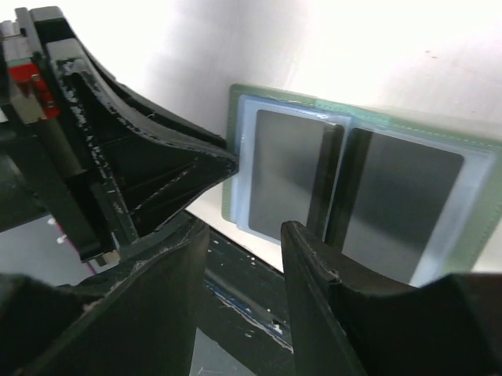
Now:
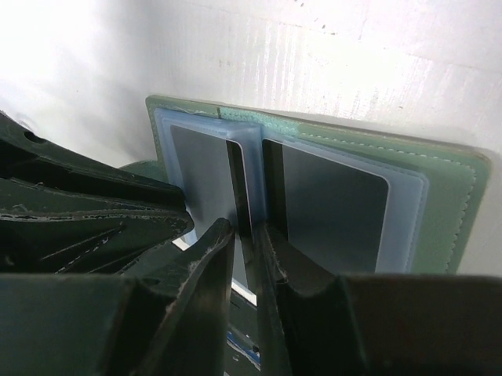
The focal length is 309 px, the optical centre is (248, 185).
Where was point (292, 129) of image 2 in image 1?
[384, 121]
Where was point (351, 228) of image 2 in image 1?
[418, 197]
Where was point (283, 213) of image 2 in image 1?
[358, 187]
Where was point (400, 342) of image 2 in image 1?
on the gripper
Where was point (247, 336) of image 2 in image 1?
[268, 310]
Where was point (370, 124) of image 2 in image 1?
[446, 121]
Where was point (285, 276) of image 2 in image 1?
on the gripper
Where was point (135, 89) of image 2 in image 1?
[216, 76]
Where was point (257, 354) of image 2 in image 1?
[276, 327]
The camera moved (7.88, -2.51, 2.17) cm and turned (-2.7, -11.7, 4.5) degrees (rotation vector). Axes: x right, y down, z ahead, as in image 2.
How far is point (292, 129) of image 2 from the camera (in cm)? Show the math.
In image 1: (384, 121)
Lens distortion: small
Corrected for the turn = (384, 121) rotated by (2.7, 11.7, -4.5) degrees = (463, 82)
Shift in x = 463 - 292 = 171 px
Pixels from centre = 463 - 248 = 215 px
Depth = (focal length * move right - pixels from centre * move ahead) / shift = (309 * 7.88 - 215 * 2.17) / 171 = (2434.92 - 466.55) / 171 = 1968.37 / 171 = 11.5 cm
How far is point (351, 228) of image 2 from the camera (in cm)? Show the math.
In image 1: (418, 197)
Lens distortion: small
Corrected for the turn = (418, 197) rotated by (2.7, 11.7, -4.5) degrees = (512, 165)
Shift in x = 512 - 351 = 161 px
Pixels from centre = 512 - 248 = 264 px
Depth = (focal length * move right - pixels from centre * move ahead) / shift = (309 * 7.88 - 264 * 2.17) / 161 = (2434.92 - 572.88) / 161 = 1862.04 / 161 = 11.6 cm
